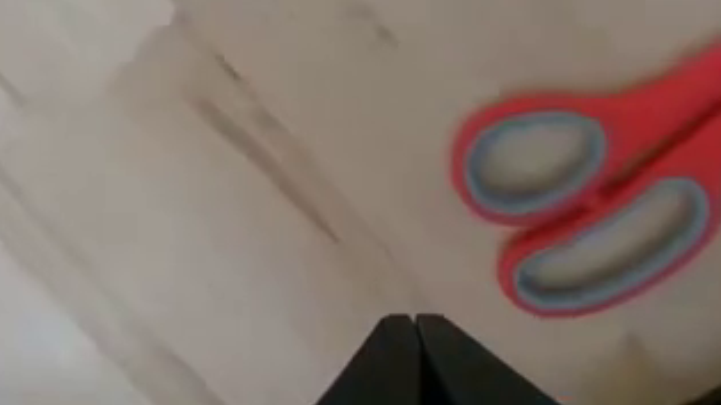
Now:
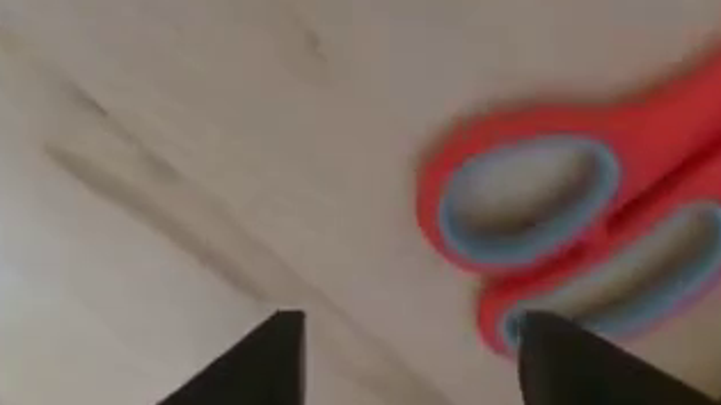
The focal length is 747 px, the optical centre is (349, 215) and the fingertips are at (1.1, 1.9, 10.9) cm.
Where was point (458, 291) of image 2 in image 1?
[485, 240]
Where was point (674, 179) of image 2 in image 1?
[656, 157]
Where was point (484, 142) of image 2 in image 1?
[502, 118]
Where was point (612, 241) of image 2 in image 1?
[607, 205]
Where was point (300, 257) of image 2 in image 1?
[360, 197]
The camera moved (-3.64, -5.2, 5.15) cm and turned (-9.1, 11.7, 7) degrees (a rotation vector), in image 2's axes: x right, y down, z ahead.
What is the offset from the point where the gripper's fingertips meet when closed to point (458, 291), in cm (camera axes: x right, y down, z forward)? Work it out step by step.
Match in image 1: (485, 240)
Lens distortion: small
Without the rotation = (485, 240) rotated by (9.1, -11.7, -7) degrees = (326, 114)
Disparity in y = 114 − 291 = -177 px
Pixels from centre = 114 − 215 = -101 px
Depth = (focal length × move down − pixels from centre × move ahead) ÷ disparity = (747 × (-5.2) − (-101) × 5.15) ÷ (-177) = (-3884.4 − (-520.15)) ÷ (-177) = -3364.25 ÷ (-177) = 19.0 cm
Right of the camera = (x − centre x) × depth ÷ focal length = (458 − 349) × 19.0 ÷ 747 = 2.8 cm
Down from the camera = (y − centre y) × depth ÷ focal length = (291 − 215) × 19.0 ÷ 747 = 1.9 cm
From the fingertips = (right, down, depth) − fingertips = (2.8, 1.9, 19.0) − (1.1, 1.9, 10.9) = (1.7, 0.0, 8.1) cm
Would closing now pinch that exact spot? no
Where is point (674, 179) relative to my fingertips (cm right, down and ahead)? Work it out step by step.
Match in image 1: (656, 157)
Lens distortion: small
Without the rotation = (656, 157) rotated by (9.1, -11.7, -7) degrees = (479, 15)
Disparity in x = 479 − 674 = -195 px
Pixels from centre = 479 − 349 = 130 px
Depth = (focal length × move right − pixels from centre × move ahead) ÷ disparity = (747 × (-3.64) − 130 × 5.15) ÷ (-195) = (-2719.08 − 669.5) ÷ (-195) = -3388.58 ÷ (-195) = 17.4 cm
Right of the camera = (x − centre x) × depth ÷ focal length = (674 − 349) × 17.4 ÷ 747 = 7.6 cm
Down from the camera = (y − centre y) × depth ÷ focal length = (179 − 215) × 17.4 ÷ 747 = -0.8 cm
From the fingertips = (right, down, depth) − fingertips = (7.6, -0.8, 17.4) − (1.1, 1.9, 10.9) = (6.5, -2.7, 6.5) cm
Would closing now pinch that exact spot? no
